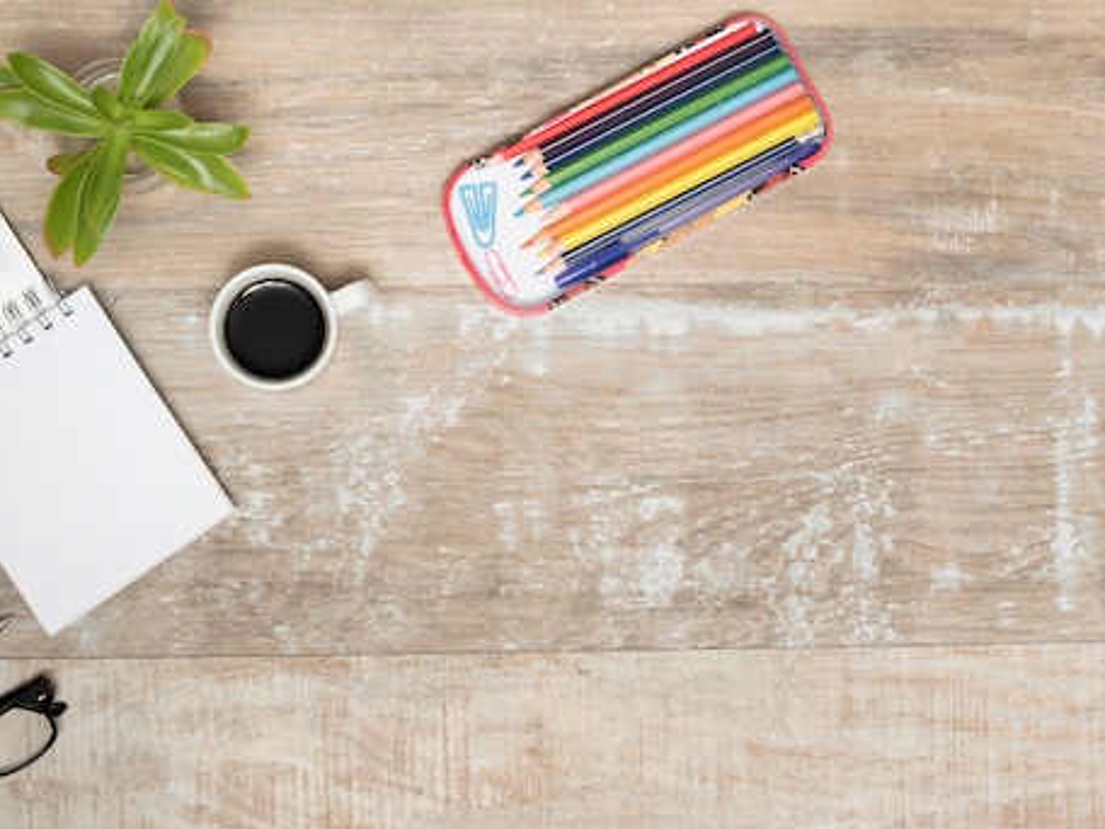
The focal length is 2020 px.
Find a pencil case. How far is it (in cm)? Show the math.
Location: (638, 166)
Edges: (464, 263), (803, 73)
Size in pixels = sqrt((803 - 464)^2 + (263 - 73)^2) = 389 px
Physical size ≈ 21.7 cm
Distance = focal length * physical size / size in pixels = 2020 * 21.7 / 389 = 112.7 cm
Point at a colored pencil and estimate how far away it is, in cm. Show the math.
Location: (667, 146)
Edges: (524, 212), (800, 83)
Size in pixels = sqrt((800 - 524)^2 + (212 - 83)^2) = 305 px
Physical size ≈ 17.0 cm
Distance = focal length * physical size / size in pixels = 2020 * 17.0 / 305 = 112.6 cm
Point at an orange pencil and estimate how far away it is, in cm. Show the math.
Location: (684, 168)
Edges: (527, 243), (812, 107)
Size in pixels = sqrt((812 - 527)^2 + (243 - 107)^2) = 316 px
Physical size ≈ 17.6 cm
Distance = focal length * physical size / size in pixels = 2020 * 17.6 / 316 = 112.5 cm
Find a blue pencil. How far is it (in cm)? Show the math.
Location: (662, 141)
Edges: (524, 209), (796, 73)
Size in pixels = sqrt((796 - 524)^2 + (209 - 73)^2) = 304 px
Physical size ≈ 16.9 cm
Distance = focal length * physical size / size in pixels = 2020 * 16.9 / 304 = 112.3 cm
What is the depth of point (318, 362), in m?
1.098
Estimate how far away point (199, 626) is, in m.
1.127
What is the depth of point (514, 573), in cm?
113.0
